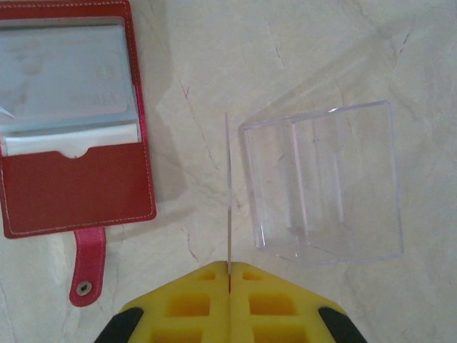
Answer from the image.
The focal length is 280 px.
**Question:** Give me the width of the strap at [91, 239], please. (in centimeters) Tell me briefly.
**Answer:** Width-wise, the strap at [91, 239] comes in at 2.1 cm.

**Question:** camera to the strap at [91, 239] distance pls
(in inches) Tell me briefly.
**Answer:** Along the camera's viewing axis, the strap at [91, 239] is 8.3 in out.

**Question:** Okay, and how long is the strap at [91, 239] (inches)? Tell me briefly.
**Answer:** The object referred to as the strap at [91, 239] is roughly 2.1 in long.

